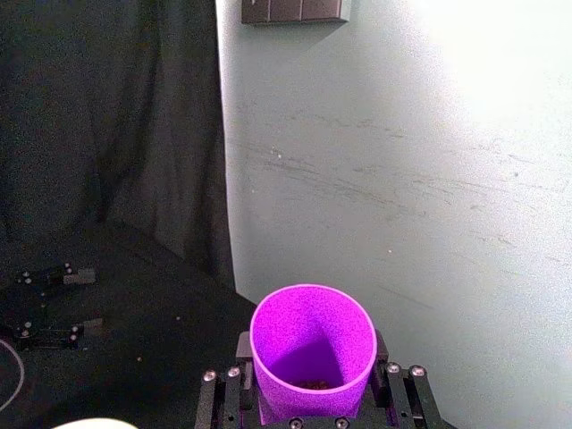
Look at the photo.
Question: If you measured from the camera, would the surface at [367, 283] or the cup seen at [313, 351] be closer? Format: JSON
Answer: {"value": "cup seen at [313, 351]"}

Question: What distance is the surface at [83, 180] from the camera at? Report lengths in cm. Format: JSON
Answer: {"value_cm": 80.8}

Question: I need the depth offset of the surface at [258, 143] relative to the surface at [423, 177], please. Report lengths in cm. Format: JSON
Answer: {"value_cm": 24.9}

Question: Estimate depth: the surface at [294, 12]. Report lengths in cm. Format: JSON
Answer: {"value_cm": 70.9}

Question: From this vantage point, how far off is the surface at [413, 310]? Report lengths in cm. Format: JSON
Answer: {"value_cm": 73.5}

